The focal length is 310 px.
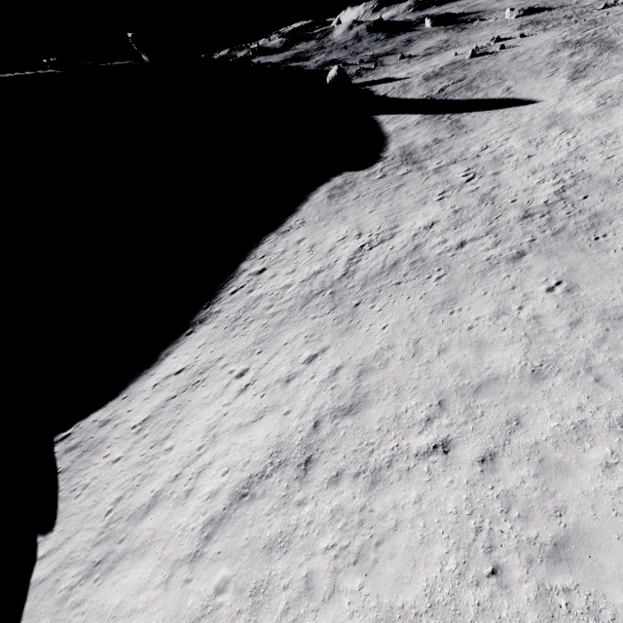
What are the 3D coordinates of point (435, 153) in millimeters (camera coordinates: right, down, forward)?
(11343, -14457, 28469)

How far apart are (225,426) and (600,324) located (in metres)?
13.4

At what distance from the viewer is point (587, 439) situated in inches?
301

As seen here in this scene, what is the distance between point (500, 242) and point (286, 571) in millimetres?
15503

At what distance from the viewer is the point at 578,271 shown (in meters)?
11.9

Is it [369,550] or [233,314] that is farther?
[233,314]

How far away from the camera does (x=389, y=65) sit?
72.7 m

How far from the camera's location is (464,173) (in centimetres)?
2289

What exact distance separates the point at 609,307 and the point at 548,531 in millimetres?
7684

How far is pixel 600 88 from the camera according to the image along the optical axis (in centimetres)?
2712

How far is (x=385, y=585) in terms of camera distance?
22.6 feet

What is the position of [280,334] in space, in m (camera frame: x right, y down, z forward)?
(-1.53, 1.14, 15.57)

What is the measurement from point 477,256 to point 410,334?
18.8 ft

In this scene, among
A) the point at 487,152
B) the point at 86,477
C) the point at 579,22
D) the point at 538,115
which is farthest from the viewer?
the point at 579,22

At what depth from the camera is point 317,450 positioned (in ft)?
33.1

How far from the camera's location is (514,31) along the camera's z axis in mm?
66375

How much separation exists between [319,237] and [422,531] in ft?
59.4

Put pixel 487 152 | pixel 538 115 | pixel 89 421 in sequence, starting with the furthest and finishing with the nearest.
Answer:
1. pixel 538 115
2. pixel 487 152
3. pixel 89 421

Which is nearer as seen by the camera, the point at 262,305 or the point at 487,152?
the point at 262,305

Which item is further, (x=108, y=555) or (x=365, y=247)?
(x=365, y=247)

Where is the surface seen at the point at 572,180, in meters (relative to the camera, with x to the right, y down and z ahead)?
(14.68, -7.36, 17.50)

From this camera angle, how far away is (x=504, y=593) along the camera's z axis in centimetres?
613

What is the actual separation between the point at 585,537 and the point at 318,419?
23.3ft
